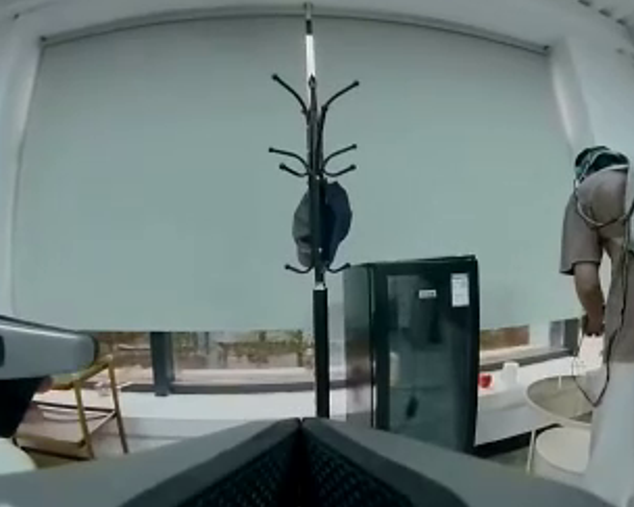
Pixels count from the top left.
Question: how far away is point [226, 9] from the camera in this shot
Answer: 1.49 meters

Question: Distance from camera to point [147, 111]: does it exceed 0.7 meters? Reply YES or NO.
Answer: YES

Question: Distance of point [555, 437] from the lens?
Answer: 1.08 meters

